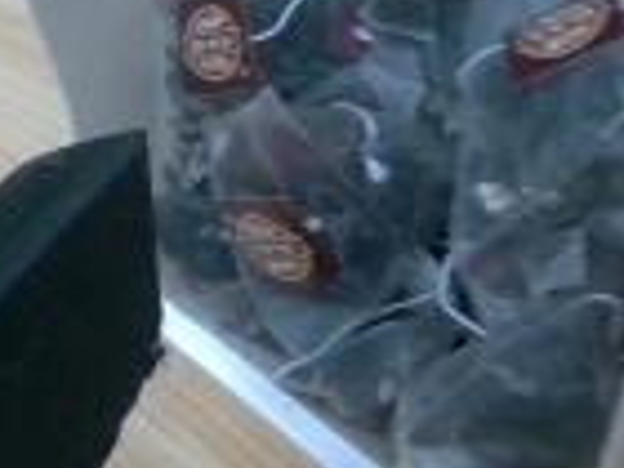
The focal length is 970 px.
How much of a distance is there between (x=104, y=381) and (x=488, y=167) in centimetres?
9.1

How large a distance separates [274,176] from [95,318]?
8.7 cm

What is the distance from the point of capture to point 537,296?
0.504 feet

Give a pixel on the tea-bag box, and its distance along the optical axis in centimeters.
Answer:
[470, 167], 16.4 centimeters

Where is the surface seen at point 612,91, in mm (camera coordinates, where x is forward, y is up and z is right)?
(148, 23, 48)

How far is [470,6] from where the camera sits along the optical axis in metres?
0.18

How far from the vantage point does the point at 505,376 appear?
0.501 ft

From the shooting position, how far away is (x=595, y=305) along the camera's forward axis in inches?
5.88

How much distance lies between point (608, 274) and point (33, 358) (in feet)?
0.33

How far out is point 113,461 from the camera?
243mm

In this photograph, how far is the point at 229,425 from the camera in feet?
0.80

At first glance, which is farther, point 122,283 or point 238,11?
point 238,11

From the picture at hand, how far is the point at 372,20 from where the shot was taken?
19.7cm

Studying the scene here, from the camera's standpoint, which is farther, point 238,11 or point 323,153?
point 238,11

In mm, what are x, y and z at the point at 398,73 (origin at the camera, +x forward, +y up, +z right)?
(193, 32, 18)

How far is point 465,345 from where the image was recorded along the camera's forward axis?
0.556 feet

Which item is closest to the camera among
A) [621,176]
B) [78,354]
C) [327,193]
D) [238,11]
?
[78,354]

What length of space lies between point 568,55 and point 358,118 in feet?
0.14
